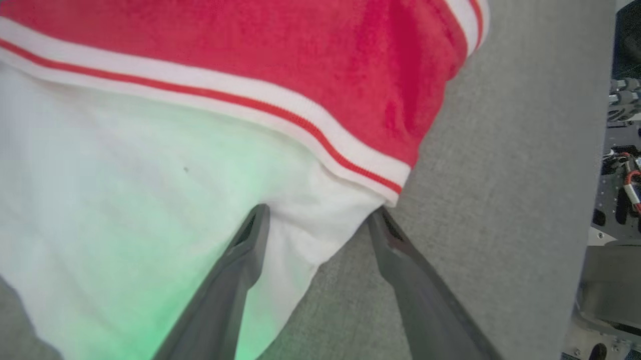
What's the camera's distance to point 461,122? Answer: 116 mm.
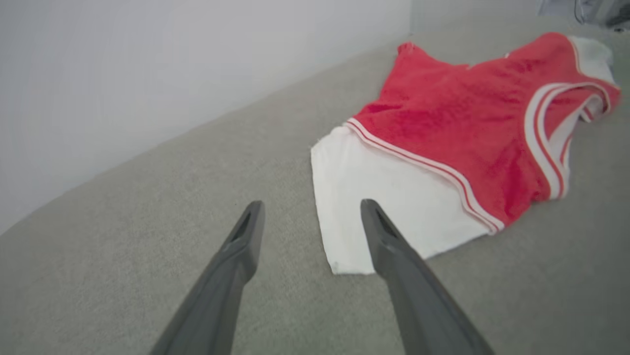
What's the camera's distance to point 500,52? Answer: 409 mm.
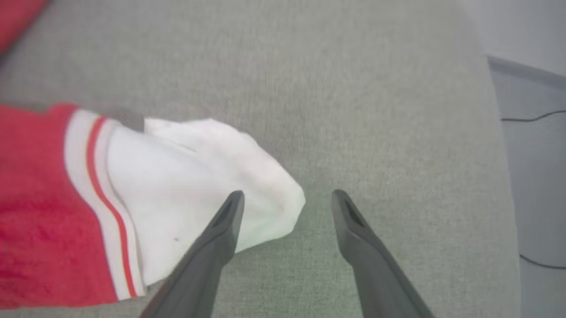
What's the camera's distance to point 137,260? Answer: 116 mm.
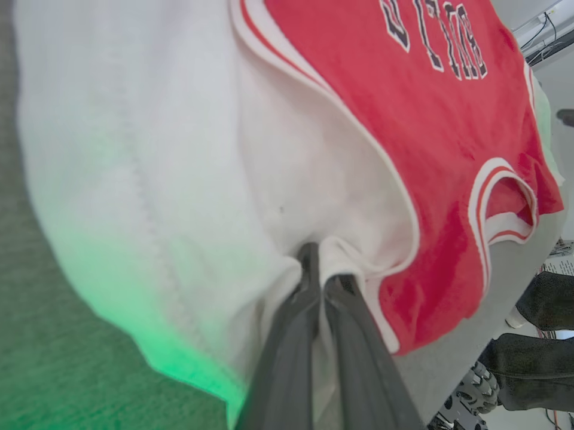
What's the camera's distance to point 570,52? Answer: 971 mm.
